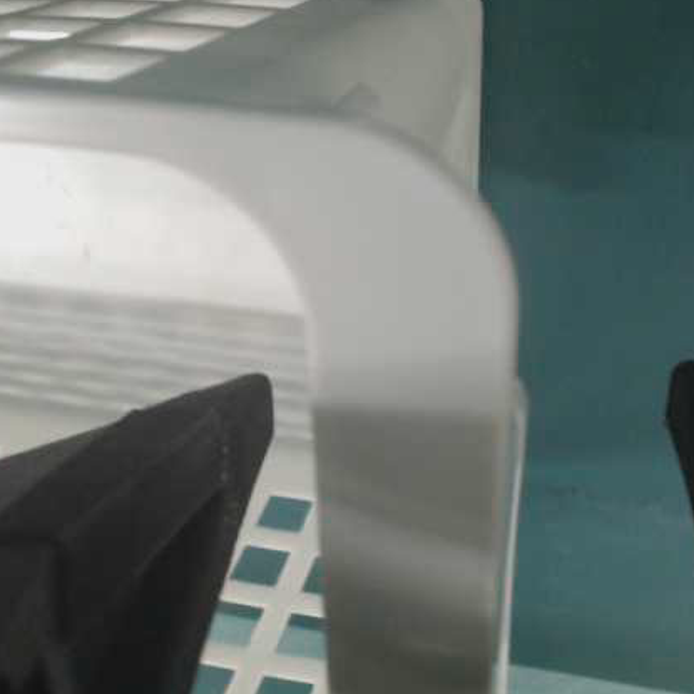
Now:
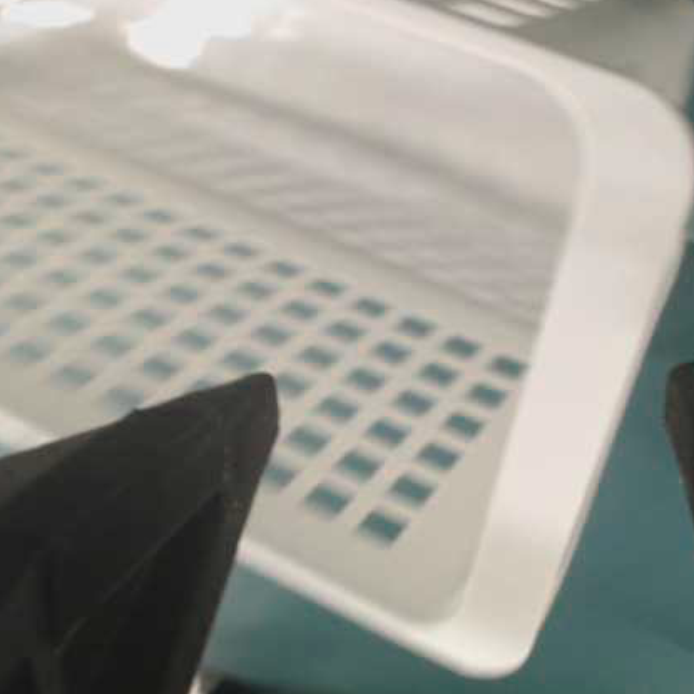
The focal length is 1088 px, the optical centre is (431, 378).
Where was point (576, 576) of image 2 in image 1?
out of view
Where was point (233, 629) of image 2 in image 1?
out of view
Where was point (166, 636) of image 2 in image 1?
on the gripper
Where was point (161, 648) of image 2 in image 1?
on the gripper
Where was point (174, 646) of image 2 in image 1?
on the gripper
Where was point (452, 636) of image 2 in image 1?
out of view
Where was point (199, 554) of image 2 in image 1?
on the gripper
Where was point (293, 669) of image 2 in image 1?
out of view
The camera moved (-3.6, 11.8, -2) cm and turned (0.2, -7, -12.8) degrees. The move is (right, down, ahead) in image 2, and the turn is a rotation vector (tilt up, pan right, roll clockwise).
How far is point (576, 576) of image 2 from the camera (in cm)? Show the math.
Same point in image 1: out of view, so can't triangulate
Estimated depth ~ 35.2 cm
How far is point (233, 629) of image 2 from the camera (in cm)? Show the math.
Same point in image 1: out of view, so can't triangulate
Estimated depth ~ 44.3 cm
